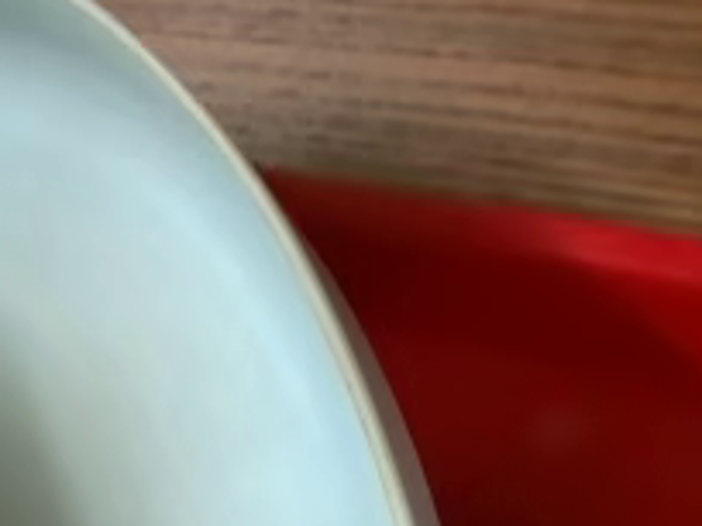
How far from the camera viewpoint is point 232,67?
166mm

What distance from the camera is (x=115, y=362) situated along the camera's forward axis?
0.434ft

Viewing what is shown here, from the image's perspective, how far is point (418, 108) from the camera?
0.495 ft

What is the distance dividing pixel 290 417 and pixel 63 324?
33 millimetres

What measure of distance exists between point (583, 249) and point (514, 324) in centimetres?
1.6

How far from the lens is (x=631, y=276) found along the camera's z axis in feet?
0.381

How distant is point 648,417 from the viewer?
0.126 metres

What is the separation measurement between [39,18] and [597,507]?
0.085 meters

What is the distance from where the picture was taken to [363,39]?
0.157 metres

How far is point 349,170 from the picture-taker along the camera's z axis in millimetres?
154

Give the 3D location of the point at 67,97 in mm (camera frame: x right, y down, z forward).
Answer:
(-33, -19, 136)

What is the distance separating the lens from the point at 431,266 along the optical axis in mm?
131

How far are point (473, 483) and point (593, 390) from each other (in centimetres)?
1.9

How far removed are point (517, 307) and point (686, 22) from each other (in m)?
0.042

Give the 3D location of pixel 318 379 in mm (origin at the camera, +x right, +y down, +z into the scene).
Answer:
(-3, 12, 118)

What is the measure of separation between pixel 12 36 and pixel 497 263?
6.3 cm

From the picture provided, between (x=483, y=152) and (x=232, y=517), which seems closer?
(x=232, y=517)

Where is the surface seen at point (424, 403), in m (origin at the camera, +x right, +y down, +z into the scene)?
(0.010, 0.018, 0.139)

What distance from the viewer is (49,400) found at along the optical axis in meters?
0.137
